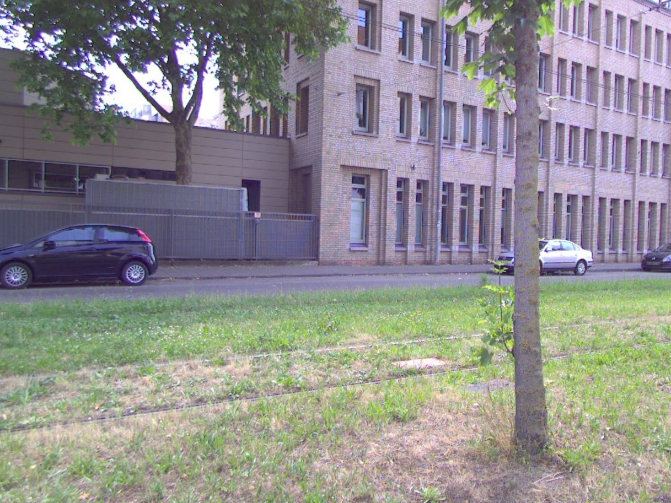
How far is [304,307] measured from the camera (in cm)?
958

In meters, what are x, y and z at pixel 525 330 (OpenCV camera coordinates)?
(2.76, 1.11, 7.78)

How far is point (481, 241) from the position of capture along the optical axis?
25.9 metres

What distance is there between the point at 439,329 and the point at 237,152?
1691cm

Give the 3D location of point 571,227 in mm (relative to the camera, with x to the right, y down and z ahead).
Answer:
(12852, -1271, 28911)

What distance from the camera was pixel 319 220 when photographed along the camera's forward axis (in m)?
21.2

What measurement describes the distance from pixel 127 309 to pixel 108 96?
6984 millimetres

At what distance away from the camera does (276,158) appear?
23642 millimetres

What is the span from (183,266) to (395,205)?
9.99 meters

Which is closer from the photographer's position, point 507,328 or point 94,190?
point 507,328

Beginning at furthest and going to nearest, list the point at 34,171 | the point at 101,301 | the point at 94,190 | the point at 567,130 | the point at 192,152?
1. the point at 567,130
2. the point at 34,171
3. the point at 192,152
4. the point at 94,190
5. the point at 101,301

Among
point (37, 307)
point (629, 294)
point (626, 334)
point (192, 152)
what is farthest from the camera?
point (192, 152)

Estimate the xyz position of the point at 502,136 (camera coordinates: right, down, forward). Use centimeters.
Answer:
(832, -551, 2652)

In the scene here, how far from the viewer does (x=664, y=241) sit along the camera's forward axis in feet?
89.9

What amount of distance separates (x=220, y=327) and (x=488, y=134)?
21.4 m

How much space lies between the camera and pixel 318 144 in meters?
21.1

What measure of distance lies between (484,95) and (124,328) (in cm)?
566

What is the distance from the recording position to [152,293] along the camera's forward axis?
33.9ft

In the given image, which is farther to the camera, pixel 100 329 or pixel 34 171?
pixel 34 171

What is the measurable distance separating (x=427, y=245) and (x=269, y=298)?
14.7 meters

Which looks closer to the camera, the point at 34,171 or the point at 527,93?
the point at 527,93

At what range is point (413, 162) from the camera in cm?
2339

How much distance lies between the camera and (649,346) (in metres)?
6.70
